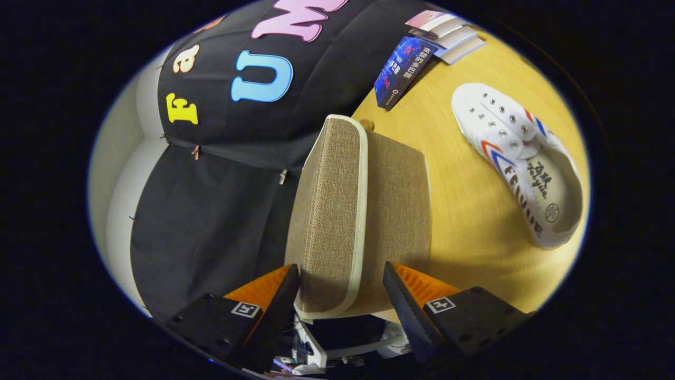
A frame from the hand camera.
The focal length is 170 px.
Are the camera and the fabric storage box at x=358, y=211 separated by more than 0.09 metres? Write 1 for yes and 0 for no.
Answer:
1
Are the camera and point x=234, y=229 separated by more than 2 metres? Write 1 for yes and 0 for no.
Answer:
0
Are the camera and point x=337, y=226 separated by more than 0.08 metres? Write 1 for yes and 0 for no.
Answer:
1
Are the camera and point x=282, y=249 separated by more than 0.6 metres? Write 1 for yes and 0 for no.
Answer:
1
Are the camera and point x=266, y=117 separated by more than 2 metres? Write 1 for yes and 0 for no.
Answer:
0
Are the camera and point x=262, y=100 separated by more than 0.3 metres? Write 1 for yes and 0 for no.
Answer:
1
